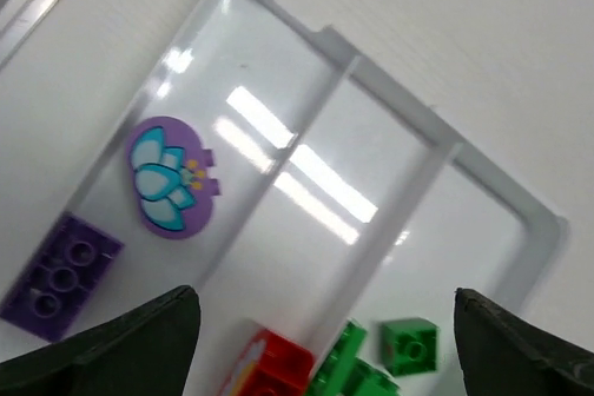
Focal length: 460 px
Operator: Which way does the small green brick at (409, 341) travel if it's shoved inward, toward the photo's middle, left or right? Format: JSON
Robot: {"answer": "left"}
Operator: If x-coordinates increased from the right edge toward the left edge, would the small green brick at (409, 341) have a lower x-coordinate than the purple brick at (76, 253)? Format: JSON
Robot: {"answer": "yes"}
